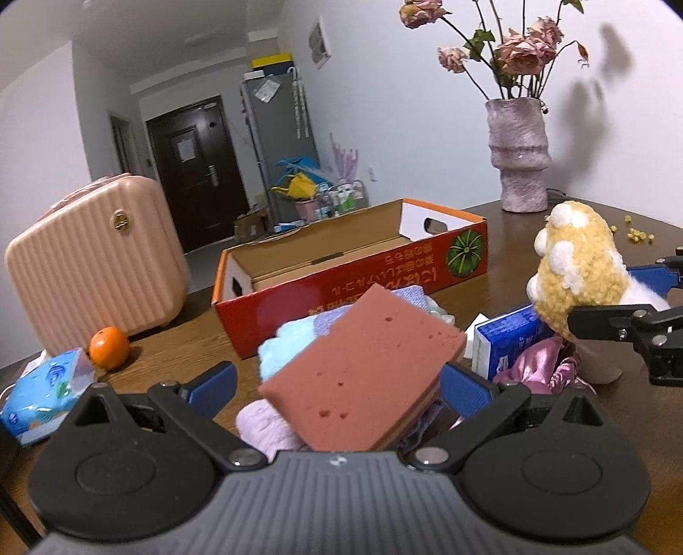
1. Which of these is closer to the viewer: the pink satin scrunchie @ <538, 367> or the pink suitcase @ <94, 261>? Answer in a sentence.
In this photo, of the pink satin scrunchie @ <538, 367> and the pink suitcase @ <94, 261>, the one closer to the camera is the pink satin scrunchie.
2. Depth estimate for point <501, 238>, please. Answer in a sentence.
The depth of point <501, 238> is 47.8 centimeters.
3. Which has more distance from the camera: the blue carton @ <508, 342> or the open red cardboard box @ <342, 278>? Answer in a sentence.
Of the open red cardboard box @ <342, 278> and the blue carton @ <508, 342>, the more distant from the viewpoint is the open red cardboard box.
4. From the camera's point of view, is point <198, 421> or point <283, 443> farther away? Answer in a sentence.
From the camera's viewpoint, the farther of point <283, 443> and point <198, 421> is point <283, 443>.
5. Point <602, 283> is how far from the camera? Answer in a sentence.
The z-distance from the camera to point <602, 283> is 12.5 centimeters.
